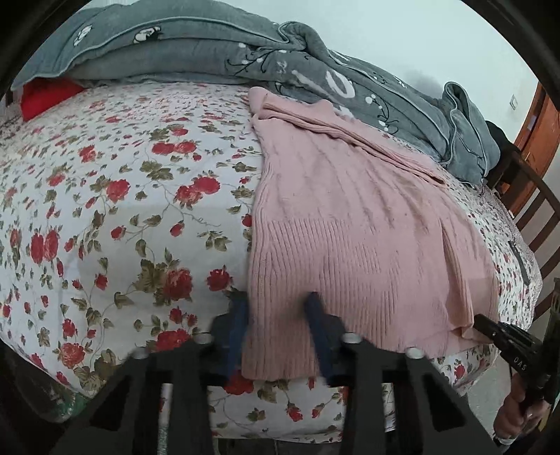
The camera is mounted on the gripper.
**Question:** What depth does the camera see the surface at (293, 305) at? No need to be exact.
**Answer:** Somewhere near 12 centimetres.

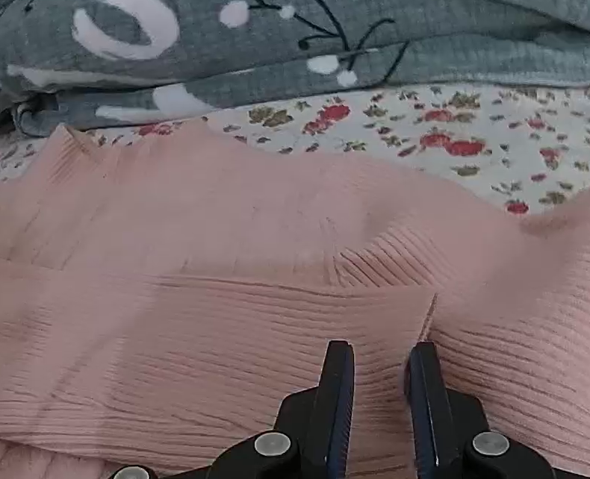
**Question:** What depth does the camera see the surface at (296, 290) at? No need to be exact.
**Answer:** Somewhere near 17 centimetres.

